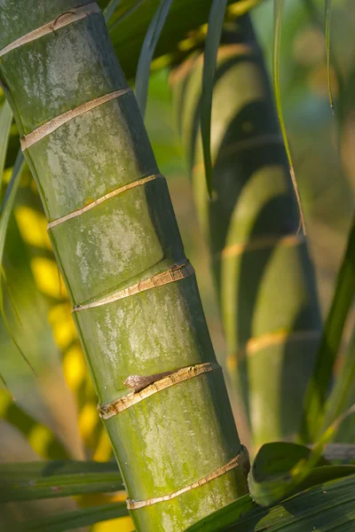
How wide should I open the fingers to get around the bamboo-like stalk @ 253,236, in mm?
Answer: 86 millimeters
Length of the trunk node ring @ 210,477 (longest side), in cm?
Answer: 8.1 centimeters
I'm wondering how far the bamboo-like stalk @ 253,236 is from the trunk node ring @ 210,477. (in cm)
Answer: 36.0 centimeters
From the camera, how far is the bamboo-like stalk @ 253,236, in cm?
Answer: 87.2 centimeters
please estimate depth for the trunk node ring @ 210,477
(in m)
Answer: 0.551 meters
